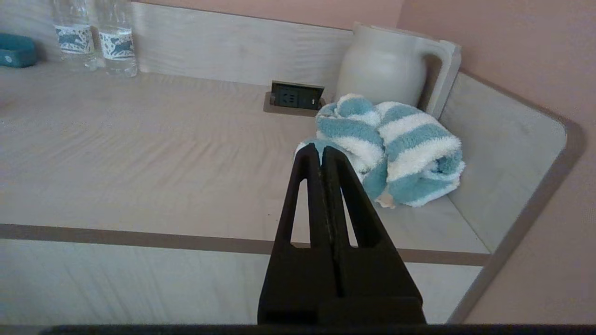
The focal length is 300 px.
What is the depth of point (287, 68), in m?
0.748
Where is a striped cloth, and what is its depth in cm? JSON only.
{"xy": [396, 153], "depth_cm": 35.3}
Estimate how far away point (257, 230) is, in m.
0.335
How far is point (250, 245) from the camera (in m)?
0.322
